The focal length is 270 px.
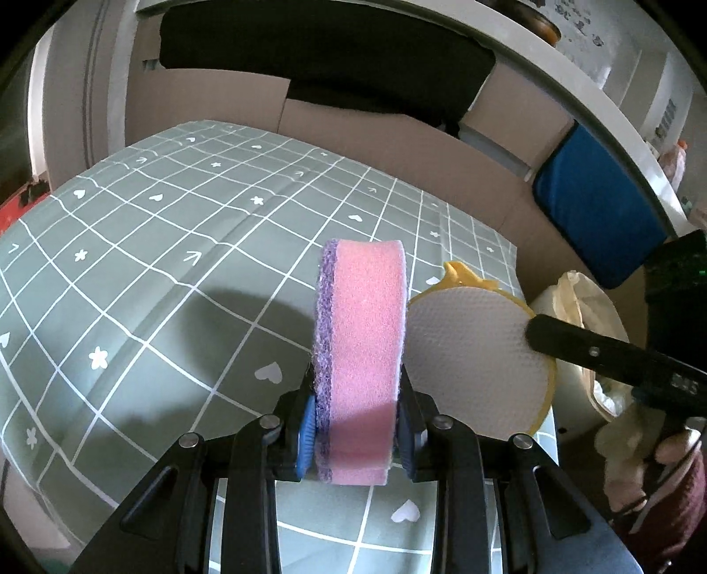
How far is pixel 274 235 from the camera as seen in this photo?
0.215m

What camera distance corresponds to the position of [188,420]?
0.105m

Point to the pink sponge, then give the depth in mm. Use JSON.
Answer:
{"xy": [360, 353], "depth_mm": 91}

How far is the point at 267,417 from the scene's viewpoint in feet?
0.264

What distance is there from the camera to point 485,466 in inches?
2.50

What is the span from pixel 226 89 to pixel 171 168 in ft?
0.900

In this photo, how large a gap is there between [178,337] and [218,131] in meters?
0.385

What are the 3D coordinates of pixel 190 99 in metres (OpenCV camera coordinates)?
(-0.339, -0.411, 0.369)

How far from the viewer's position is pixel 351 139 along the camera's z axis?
396 mm

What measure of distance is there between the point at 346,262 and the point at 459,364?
0.300ft

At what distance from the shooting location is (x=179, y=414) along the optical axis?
10.4cm

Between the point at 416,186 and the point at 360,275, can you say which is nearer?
the point at 360,275

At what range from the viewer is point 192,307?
145 millimetres

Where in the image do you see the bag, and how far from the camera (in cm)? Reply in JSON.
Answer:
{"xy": [588, 309], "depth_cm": 34.9}

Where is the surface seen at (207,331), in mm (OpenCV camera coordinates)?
(-85, 19, 140)

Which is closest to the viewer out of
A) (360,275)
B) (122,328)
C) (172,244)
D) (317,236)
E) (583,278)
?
(360,275)

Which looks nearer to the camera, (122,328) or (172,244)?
(122,328)

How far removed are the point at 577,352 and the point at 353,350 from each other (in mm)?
107

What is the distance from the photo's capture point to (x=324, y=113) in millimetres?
372
